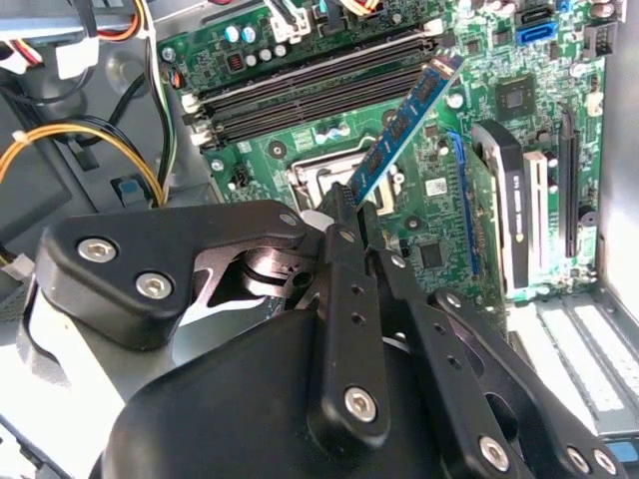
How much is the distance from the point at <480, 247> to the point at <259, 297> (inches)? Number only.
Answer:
6.9
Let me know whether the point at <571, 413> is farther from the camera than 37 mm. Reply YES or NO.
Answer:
YES
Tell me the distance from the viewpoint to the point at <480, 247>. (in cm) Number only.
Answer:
24.6
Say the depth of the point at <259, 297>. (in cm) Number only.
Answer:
11.6
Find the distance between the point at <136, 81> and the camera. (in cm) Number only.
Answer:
25.1
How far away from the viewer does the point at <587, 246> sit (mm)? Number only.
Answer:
275
